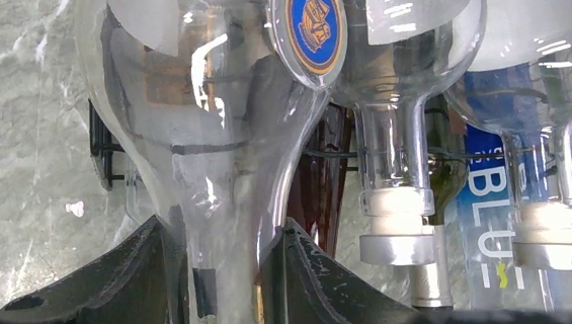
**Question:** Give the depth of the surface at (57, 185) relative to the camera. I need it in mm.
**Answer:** 288

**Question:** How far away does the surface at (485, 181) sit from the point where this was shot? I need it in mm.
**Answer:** 357

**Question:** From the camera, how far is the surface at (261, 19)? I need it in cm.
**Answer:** 10.3

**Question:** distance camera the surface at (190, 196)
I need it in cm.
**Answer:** 10.8

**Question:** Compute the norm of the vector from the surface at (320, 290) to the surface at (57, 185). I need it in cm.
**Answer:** 26.2

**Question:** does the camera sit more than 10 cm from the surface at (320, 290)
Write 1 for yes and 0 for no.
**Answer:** 0

